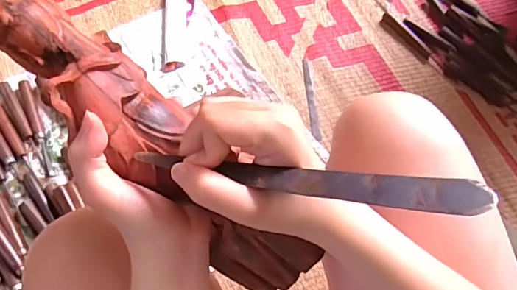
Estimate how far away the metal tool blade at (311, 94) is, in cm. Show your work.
Edge pixels: (305, 57), (317, 140)
Real size ≈ 14.7 cm
Size in pixels = sqrt((317 - 305)^2 + (140 - 57)^2) = 84 px
Focal length ≈ 450 px
Distance from the camera = focal length * real size / size in pixels = 450 * 14.7 / 84 = 78.8 cm
